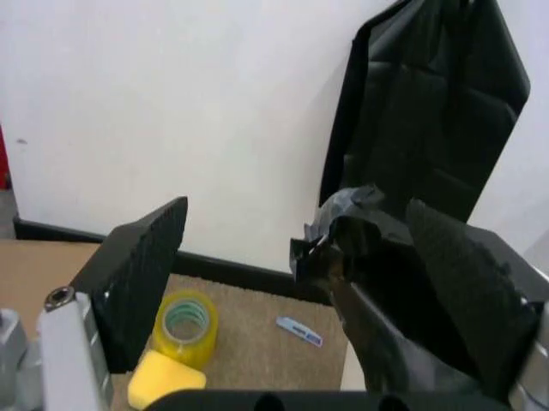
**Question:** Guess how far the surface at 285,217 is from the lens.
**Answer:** Close to 24.6 inches.

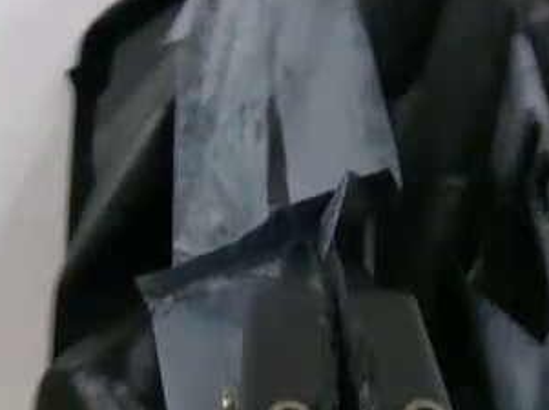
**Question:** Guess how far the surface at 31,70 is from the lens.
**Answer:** Close to 11.8 inches.

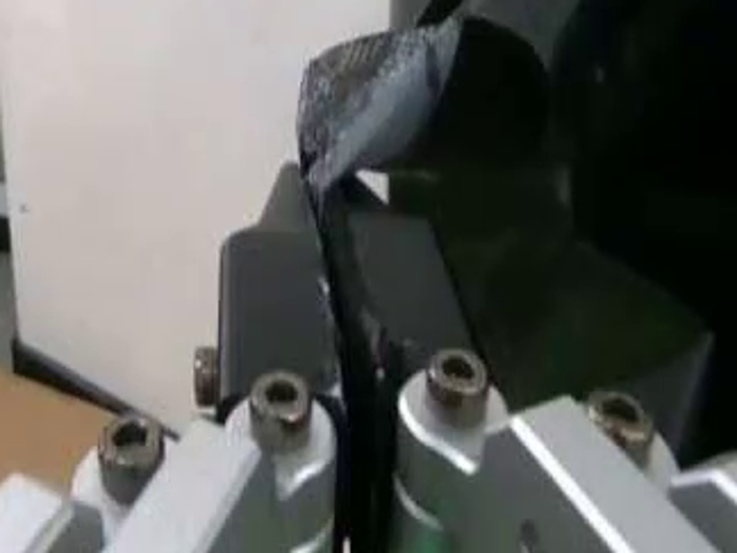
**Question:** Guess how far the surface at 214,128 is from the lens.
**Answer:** Close to 25.9 inches.

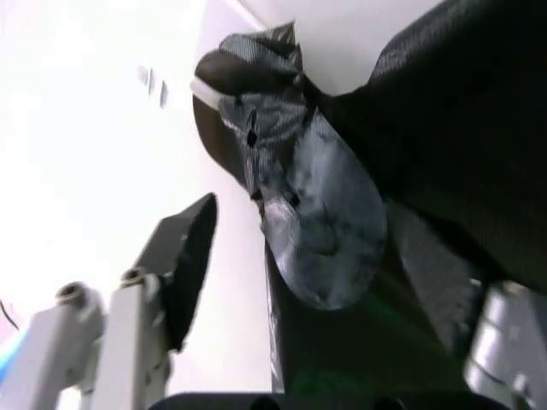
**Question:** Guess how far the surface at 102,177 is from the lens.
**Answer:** Close to 12.4 inches.

